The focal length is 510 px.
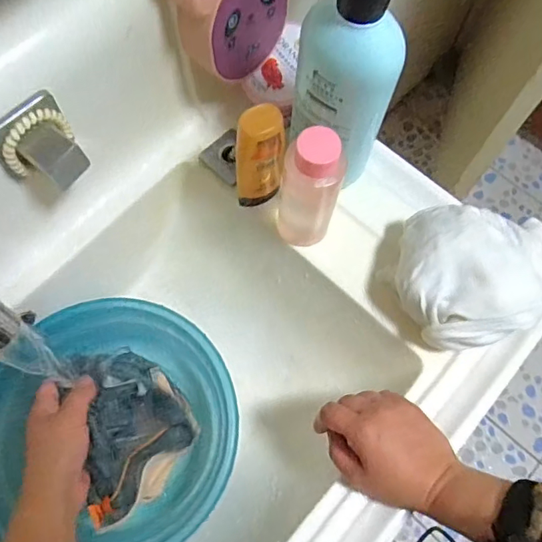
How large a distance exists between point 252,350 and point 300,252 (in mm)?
151

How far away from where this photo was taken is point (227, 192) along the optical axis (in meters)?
0.549

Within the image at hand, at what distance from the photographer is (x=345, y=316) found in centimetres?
53.0

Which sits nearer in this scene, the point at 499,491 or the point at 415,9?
the point at 499,491

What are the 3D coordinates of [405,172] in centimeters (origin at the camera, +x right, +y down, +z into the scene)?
(14.2, -10.4, 54.1)

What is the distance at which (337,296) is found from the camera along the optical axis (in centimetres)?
52.6

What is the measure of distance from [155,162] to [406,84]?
1176 mm

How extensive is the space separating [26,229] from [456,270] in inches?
15.49

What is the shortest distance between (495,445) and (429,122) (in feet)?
3.054

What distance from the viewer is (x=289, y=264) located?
54.4 centimetres

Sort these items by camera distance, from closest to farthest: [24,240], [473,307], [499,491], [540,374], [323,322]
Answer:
[499,491], [473,307], [24,240], [323,322], [540,374]

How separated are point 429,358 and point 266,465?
0.671 ft

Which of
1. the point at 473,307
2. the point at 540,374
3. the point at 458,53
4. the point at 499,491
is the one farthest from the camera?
the point at 458,53

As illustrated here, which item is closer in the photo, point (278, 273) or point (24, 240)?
point (24, 240)

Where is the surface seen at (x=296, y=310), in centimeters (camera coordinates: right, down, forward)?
(2.8, 4.4, 56.1)

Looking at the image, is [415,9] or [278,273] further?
[415,9]

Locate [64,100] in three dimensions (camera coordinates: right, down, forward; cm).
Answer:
(-19.0, -15.7, 47.2)

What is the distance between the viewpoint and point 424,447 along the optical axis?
41.7 cm

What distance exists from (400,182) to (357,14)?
0.700ft

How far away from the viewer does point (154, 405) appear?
483mm

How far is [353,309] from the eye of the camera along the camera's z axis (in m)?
0.520

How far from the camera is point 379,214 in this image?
535mm

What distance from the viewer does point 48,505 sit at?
0.381 meters
